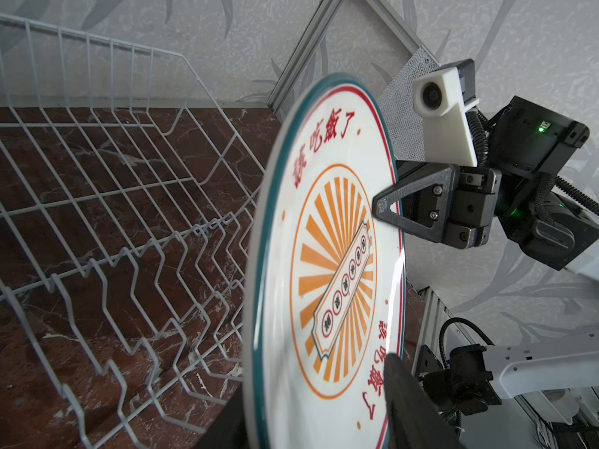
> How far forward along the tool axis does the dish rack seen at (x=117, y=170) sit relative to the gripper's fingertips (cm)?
Around 31 cm to go.
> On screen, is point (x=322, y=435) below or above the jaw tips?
In the frame, point (x=322, y=435) is below the jaw tips.
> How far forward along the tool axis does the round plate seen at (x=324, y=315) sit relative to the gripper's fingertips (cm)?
Around 3 cm to go.
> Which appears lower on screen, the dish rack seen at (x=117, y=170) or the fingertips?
In the image, the fingertips appear lower than the dish rack seen at (x=117, y=170).
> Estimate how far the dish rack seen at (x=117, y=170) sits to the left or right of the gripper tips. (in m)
0.31 m left to line up with the dish rack seen at (x=117, y=170).
